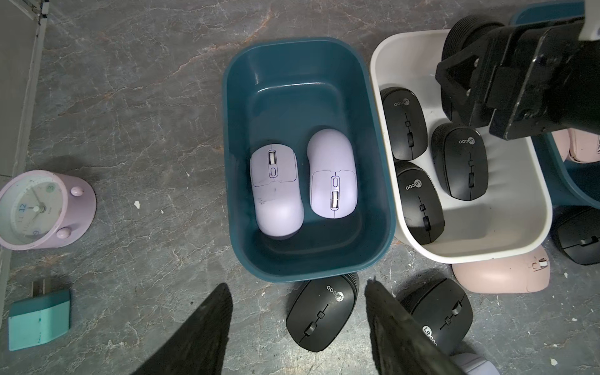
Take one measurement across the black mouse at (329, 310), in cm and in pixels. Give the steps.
Real size ≈ 5.6 cm
Edge pixels: (300, 292), (346, 321)
Apparent size = √((346 − 300)² + (321 − 292)²) = 54 px
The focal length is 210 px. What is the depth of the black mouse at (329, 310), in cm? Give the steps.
Depth = focal length × real size / apparent size = 210 × 5.6 / 54 = 21.8 cm
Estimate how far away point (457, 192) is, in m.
0.262
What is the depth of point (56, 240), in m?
0.238
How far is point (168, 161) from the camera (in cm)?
28.3
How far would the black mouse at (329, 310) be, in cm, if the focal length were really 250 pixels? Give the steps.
Depth = focal length × real size / apparent size = 250 × 5.6 / 54 = 25.9 cm
